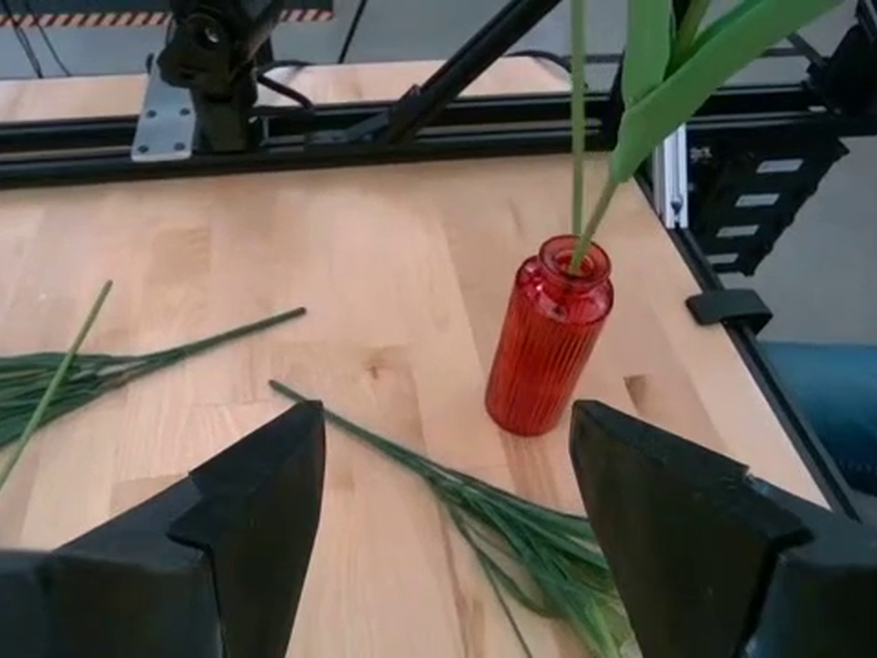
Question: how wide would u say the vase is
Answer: 2 in

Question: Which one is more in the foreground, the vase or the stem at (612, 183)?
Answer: The stem

